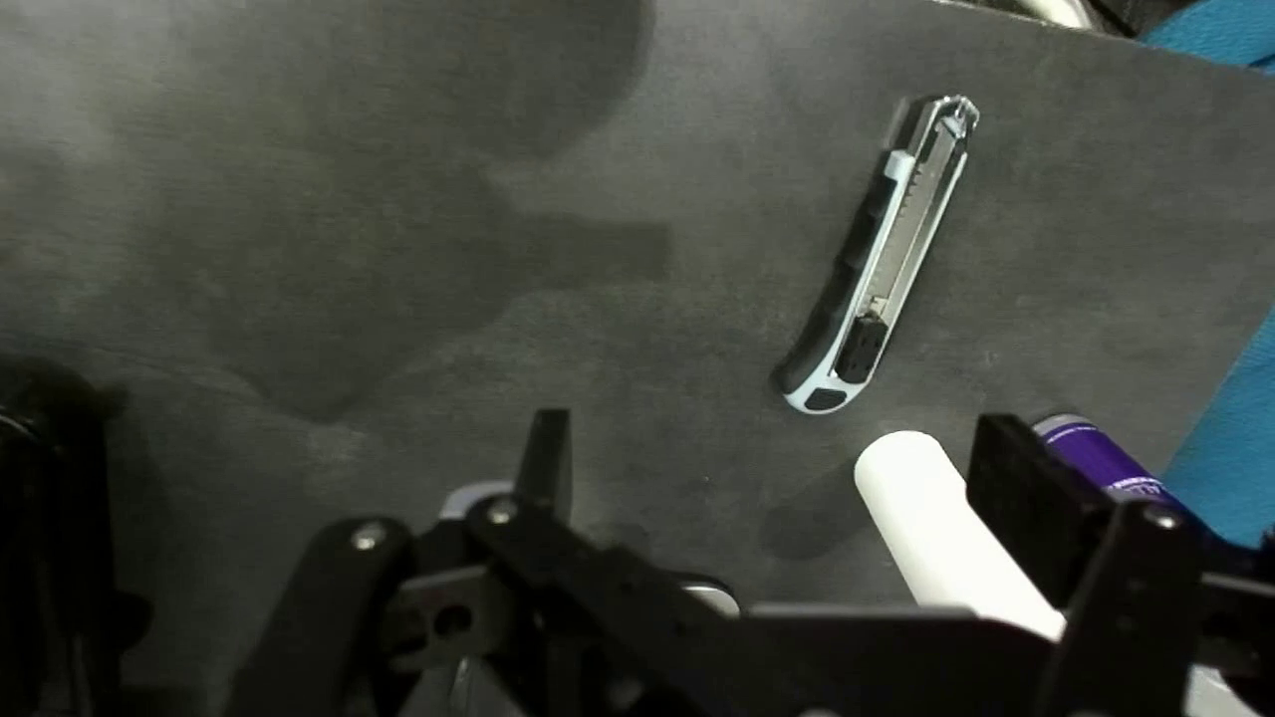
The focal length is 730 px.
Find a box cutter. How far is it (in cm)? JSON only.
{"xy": [825, 371], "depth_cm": 36.6}
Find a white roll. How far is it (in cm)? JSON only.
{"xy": [958, 569], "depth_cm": 33.4}
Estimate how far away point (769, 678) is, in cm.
7.3
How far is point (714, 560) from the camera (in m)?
0.450
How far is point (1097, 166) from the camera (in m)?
0.344
